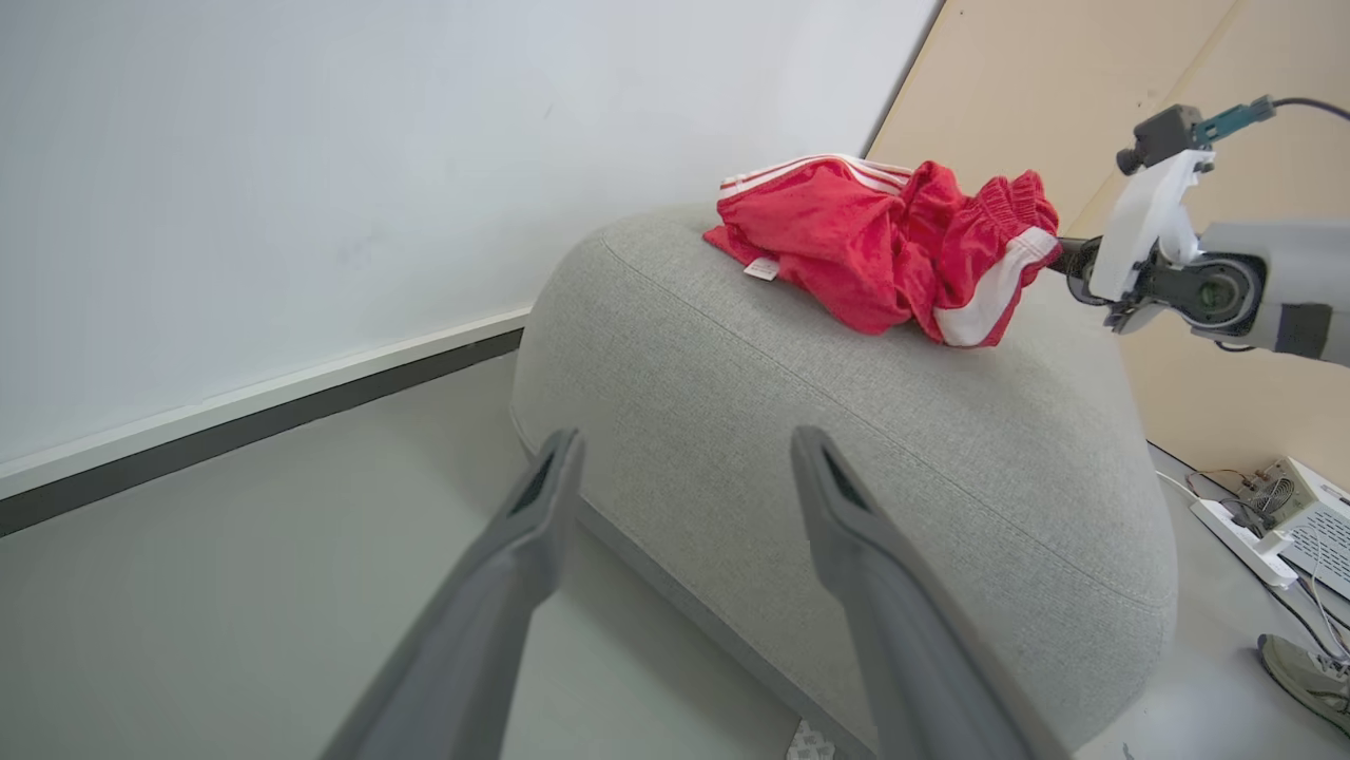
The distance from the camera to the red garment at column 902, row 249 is 37 cm.
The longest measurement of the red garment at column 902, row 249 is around 25 cm.
